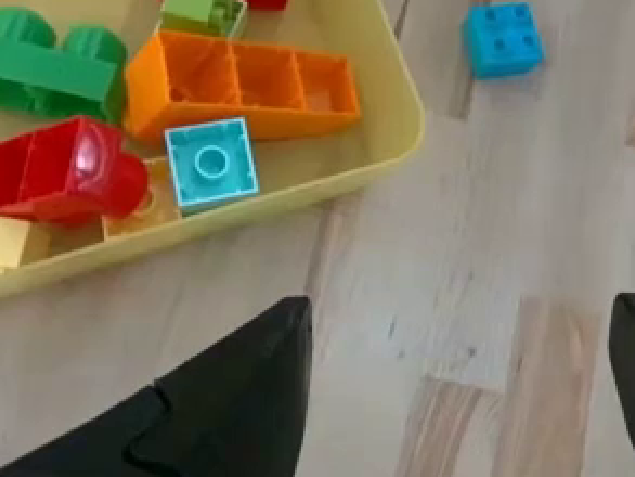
- front-most of the point at (11, 384), the point at (627, 319): The point at (627, 319).
- the point at (358, 241) distance from lens: 338 millimeters.
- farthest of the point at (538, 161) and the point at (245, 445): The point at (538, 161).
- the point at (330, 107) / the point at (627, 319) distance: 247 millimeters.
- the point at (618, 81) distance from viewpoint: 367 millimeters.
